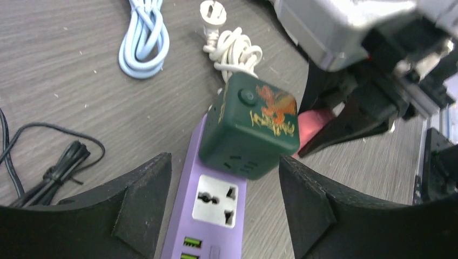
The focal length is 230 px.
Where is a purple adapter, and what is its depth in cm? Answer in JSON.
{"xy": [204, 237], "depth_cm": 16.0}
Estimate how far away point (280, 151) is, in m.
0.157
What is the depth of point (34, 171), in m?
0.166
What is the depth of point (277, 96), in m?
0.173
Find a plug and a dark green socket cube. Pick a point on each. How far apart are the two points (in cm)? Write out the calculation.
Plug: at (210, 15), depth: about 28.0 cm
Dark green socket cube: at (250, 135), depth: about 14.7 cm
Offset across the image: about 14.6 cm
Depth offset = 28.0 - 14.7 = 13.3 cm
Straight-line distance = sqrt(offset across the image^2 + depth offset^2) = sqrt(14.6^2 + 13.3^2) = 19.7 cm
